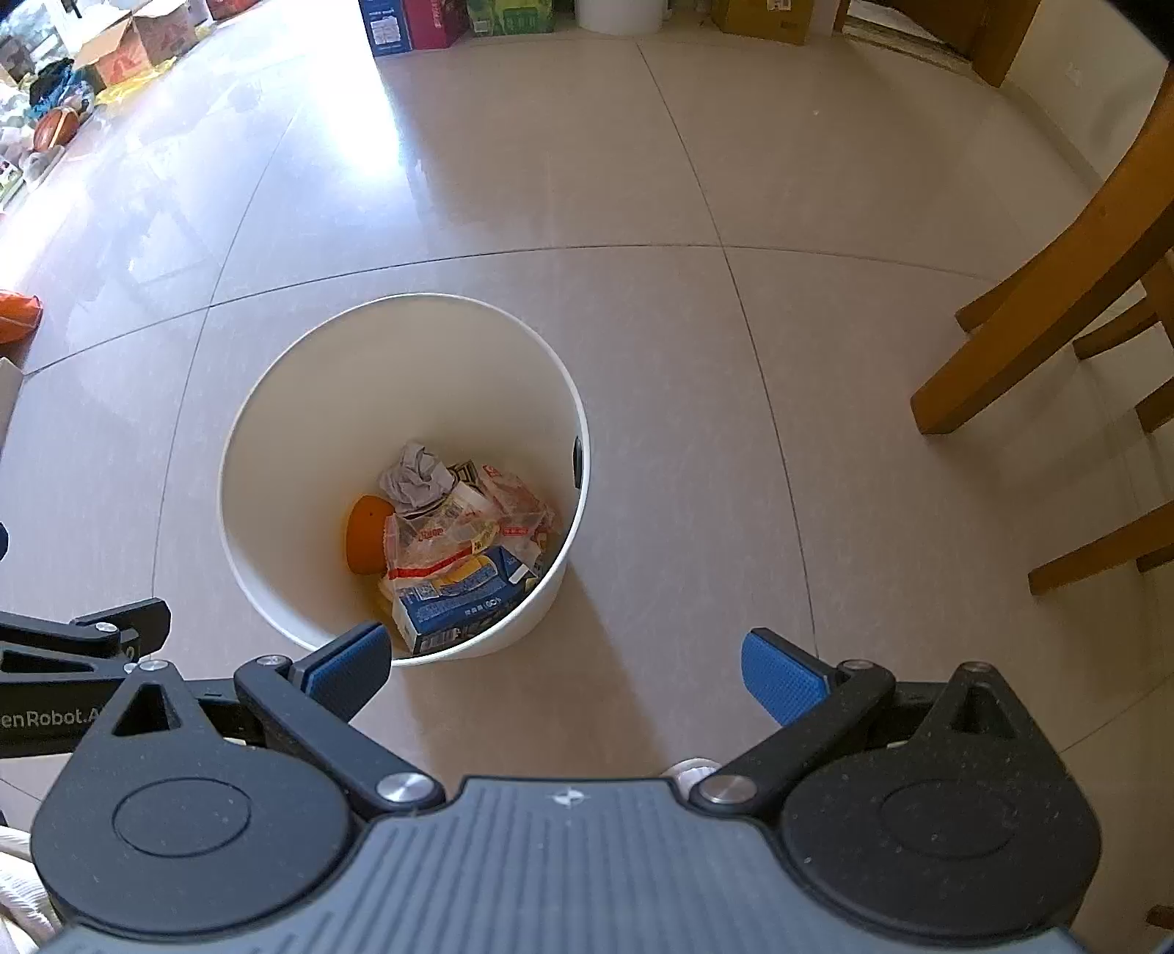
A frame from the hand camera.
(1) Measure the crumpled grey paper near (416, 475) to the blue carton near (456, 599), straight line. (in mm) Leave out the unit.
Solution: 112
(2) What's the minimum gripper opening that fits around the crumpled grey paper? (in mm) Leave out the unit.
Solution: 55
(3) Let me know the depth of the orange peel. (in mm) Leave out the unit.
Solution: 433
